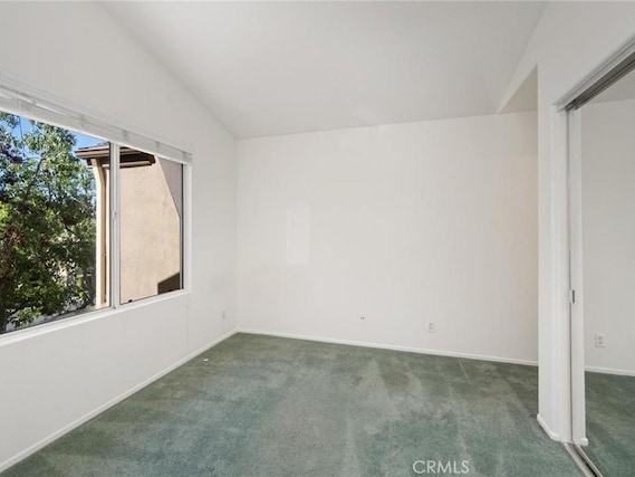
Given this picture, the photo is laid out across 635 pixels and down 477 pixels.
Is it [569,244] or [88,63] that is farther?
[88,63]

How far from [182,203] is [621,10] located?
342cm

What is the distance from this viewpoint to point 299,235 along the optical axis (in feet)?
12.1

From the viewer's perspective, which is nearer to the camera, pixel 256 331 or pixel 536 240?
pixel 536 240

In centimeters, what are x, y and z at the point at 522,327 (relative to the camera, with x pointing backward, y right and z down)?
(-290, 209, 91)

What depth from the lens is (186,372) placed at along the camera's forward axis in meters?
2.78

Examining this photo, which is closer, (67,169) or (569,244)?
(569,244)

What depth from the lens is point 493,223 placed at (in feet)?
9.76

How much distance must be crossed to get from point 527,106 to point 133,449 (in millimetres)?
4165

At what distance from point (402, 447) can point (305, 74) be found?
3018 mm

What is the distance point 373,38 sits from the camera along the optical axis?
2.24m

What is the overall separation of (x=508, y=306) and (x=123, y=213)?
3760mm

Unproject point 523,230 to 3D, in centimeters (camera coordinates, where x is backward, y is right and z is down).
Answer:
(-289, 209, -8)

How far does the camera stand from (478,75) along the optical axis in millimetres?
2482

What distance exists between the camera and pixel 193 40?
7.92 feet

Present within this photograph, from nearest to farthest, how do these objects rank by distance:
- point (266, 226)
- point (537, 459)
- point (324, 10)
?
point (537, 459), point (324, 10), point (266, 226)

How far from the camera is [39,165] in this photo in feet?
6.37

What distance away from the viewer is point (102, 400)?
2171 millimetres

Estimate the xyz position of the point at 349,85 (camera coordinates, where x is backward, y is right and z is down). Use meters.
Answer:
(-2.78, 0.32, -1.47)

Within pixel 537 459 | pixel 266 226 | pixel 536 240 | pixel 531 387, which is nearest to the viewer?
pixel 537 459

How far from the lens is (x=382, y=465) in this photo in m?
1.63

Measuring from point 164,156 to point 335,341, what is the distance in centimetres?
274

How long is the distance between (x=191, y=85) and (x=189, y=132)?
0.46 meters
